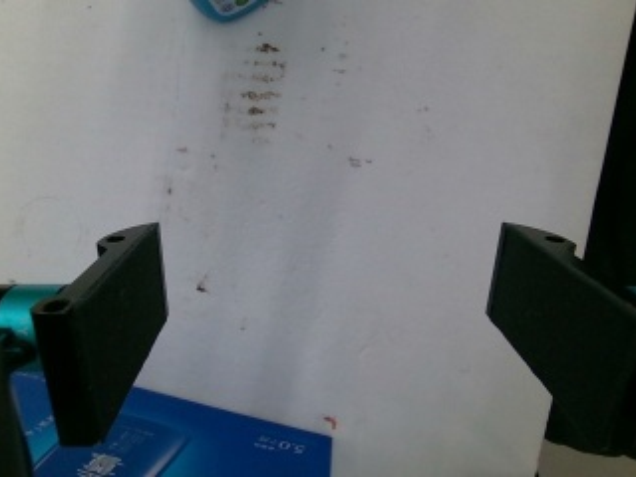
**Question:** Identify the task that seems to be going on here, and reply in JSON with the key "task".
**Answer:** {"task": "unclear; the open gripper is held over a white surface and isn't holding anything"}

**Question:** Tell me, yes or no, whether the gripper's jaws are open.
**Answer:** Yes, the two jaws are wide apart.

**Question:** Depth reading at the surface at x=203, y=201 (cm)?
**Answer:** 31.5

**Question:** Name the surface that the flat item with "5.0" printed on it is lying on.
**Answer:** The marked white surface

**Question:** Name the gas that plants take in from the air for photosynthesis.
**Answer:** Plants take in carbon dioxide for photosynthesis.

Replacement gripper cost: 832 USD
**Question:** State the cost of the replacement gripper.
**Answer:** 832 USD

